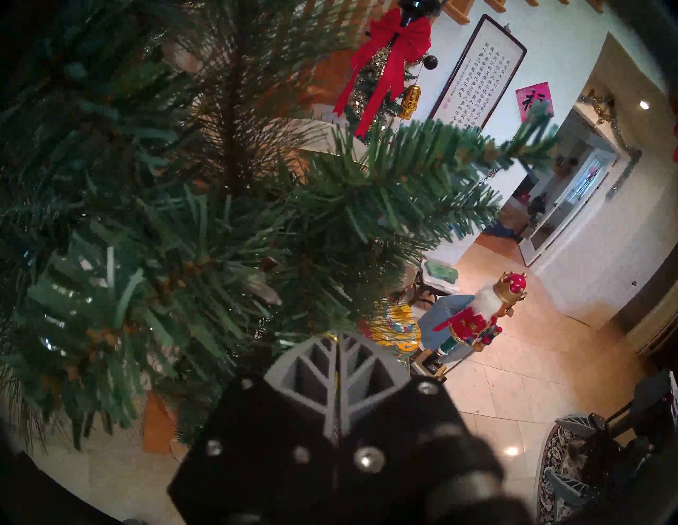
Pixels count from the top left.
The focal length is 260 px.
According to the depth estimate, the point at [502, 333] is 2.18 m from the camera.
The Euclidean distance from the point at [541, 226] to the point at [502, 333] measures 2.32 m.
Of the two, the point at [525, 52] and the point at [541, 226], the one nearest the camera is the point at [525, 52].
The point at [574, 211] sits 2.88 m from the camera.
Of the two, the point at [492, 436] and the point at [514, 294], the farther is the point at [492, 436].
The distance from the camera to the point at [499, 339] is 2.09 m.
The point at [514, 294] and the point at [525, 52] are 1.48 m apart.
